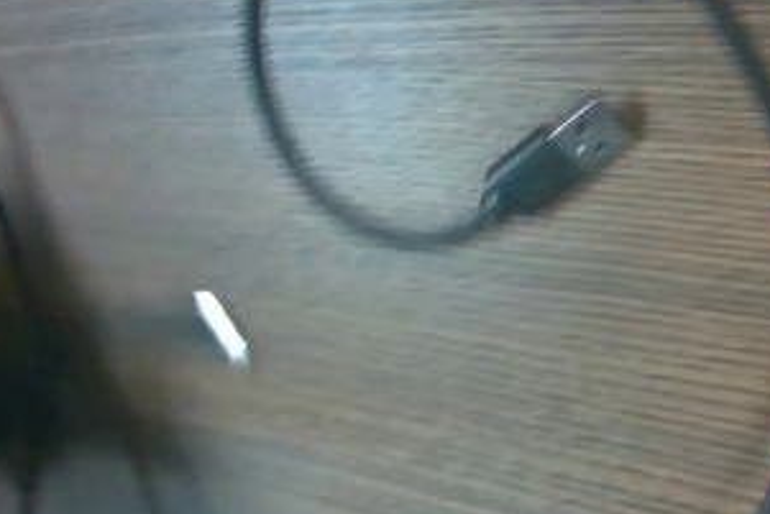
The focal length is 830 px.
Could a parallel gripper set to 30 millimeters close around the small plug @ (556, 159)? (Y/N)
Y.
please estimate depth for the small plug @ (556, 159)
184 millimeters.
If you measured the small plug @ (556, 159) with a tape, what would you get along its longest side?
37 millimeters.
